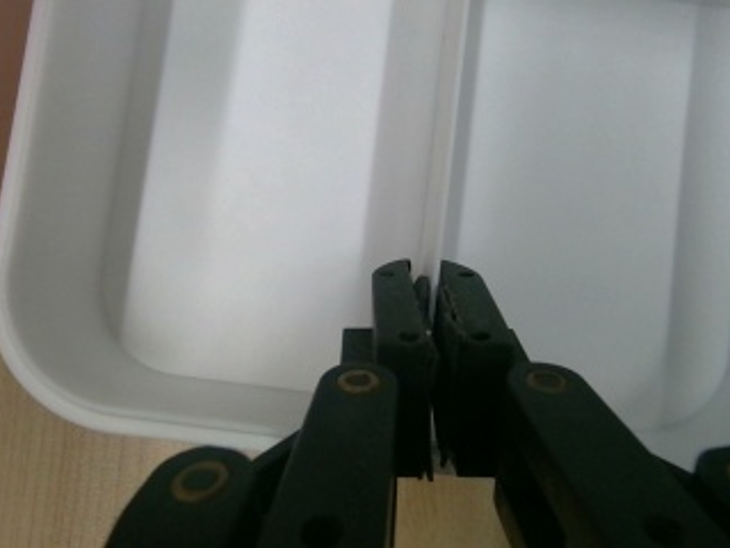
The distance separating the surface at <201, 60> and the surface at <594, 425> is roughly 6 in.
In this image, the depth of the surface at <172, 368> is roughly 6 in.
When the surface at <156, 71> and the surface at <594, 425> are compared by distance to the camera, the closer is the surface at <594, 425>.
